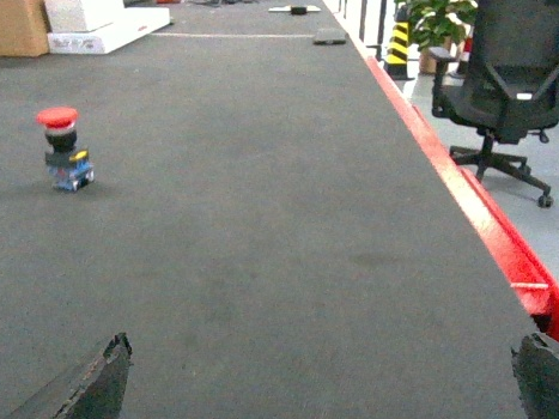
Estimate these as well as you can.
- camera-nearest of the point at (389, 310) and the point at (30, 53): The point at (389, 310)
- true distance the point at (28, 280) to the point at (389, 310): 28.1 cm
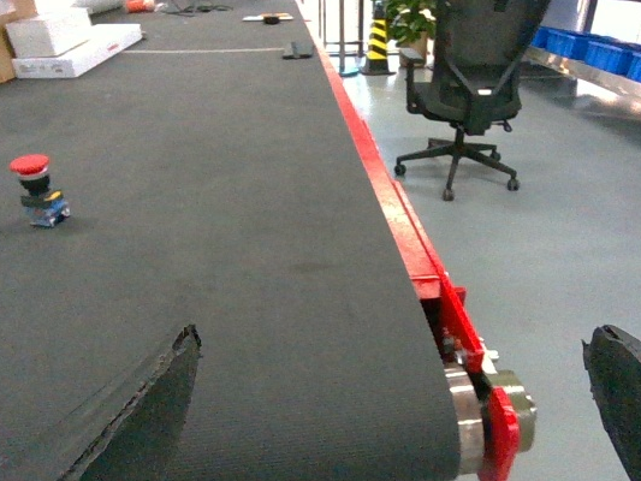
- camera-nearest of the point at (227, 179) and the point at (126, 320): The point at (126, 320)
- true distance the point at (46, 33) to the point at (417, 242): 109.1 cm
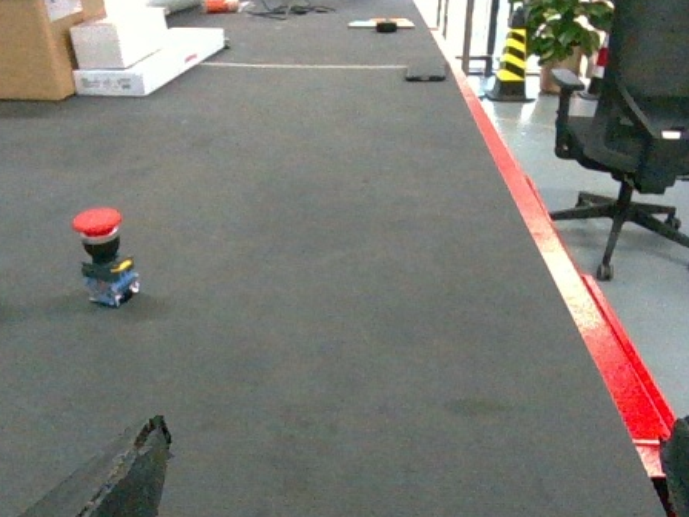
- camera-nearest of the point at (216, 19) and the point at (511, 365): The point at (511, 365)
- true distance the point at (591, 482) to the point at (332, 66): 127.1 cm
